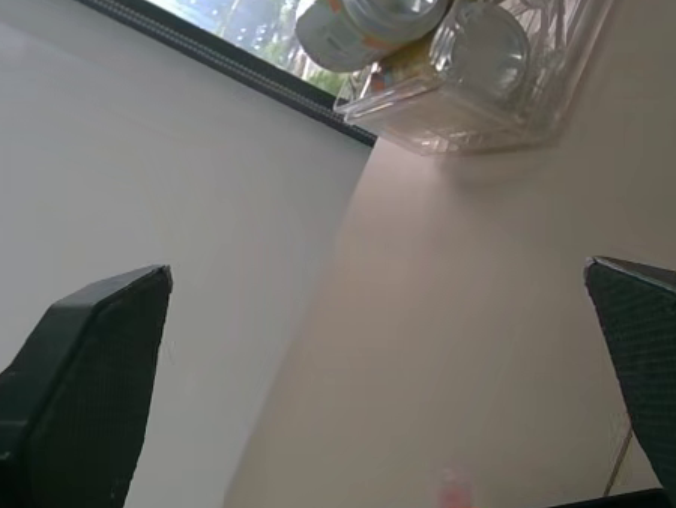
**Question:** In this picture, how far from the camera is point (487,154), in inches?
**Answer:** 12.7 inches

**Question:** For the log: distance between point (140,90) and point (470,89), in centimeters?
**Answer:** 46.5 centimeters

